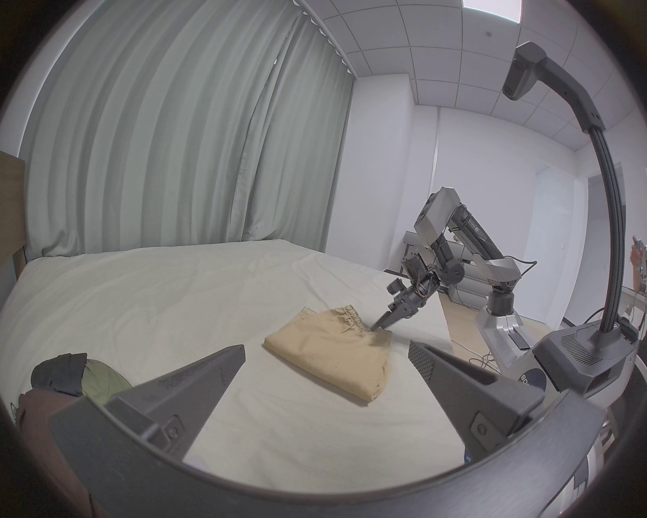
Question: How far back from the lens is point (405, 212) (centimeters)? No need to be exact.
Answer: 246

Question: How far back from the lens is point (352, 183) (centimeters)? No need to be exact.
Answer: 212

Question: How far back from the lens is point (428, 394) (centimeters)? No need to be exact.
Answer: 28

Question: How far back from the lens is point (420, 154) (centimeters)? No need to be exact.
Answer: 222

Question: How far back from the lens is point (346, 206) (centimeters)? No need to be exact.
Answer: 220

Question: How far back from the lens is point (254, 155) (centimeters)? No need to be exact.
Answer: 116

